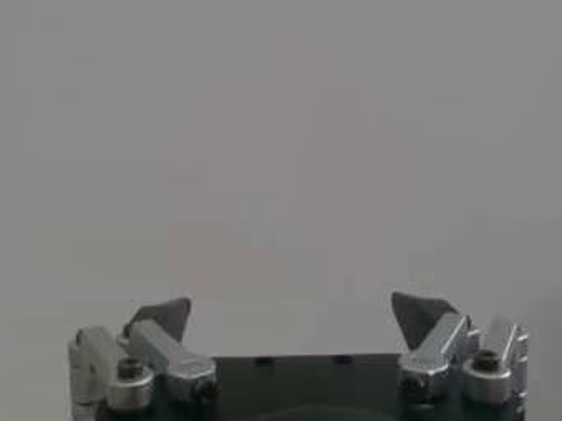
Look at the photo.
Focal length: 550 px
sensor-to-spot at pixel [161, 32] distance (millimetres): 533
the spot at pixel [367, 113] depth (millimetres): 555
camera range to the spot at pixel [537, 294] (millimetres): 545
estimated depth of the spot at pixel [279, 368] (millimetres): 164
